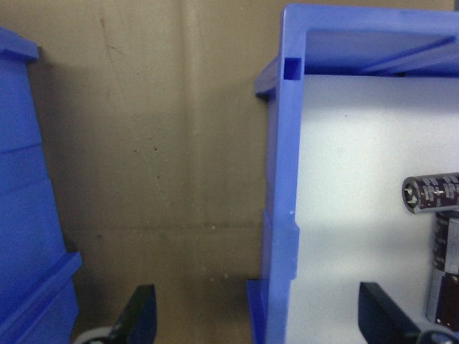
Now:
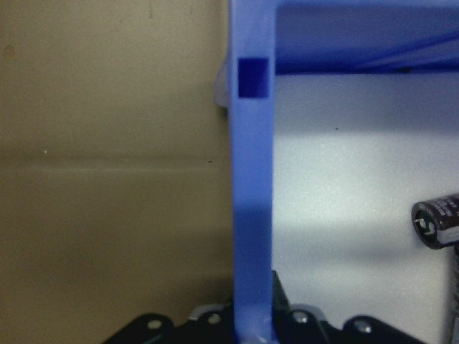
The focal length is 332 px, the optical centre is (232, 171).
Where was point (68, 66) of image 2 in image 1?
out of view
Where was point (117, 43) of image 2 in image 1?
out of view
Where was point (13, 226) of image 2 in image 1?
out of view
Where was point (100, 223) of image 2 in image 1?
out of view
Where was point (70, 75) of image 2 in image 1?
out of view
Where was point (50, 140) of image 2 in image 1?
out of view
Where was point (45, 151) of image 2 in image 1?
out of view
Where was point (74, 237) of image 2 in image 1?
out of view
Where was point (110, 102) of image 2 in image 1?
out of view
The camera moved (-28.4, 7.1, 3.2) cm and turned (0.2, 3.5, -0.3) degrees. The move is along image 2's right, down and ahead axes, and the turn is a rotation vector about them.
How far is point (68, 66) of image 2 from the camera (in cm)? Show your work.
Same point in image 1: out of view, so can't triangulate
Depth by eye ≈ 21.9 cm
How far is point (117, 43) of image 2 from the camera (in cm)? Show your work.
Same point in image 1: out of view, so can't triangulate
Depth by eye ≈ 21.8 cm
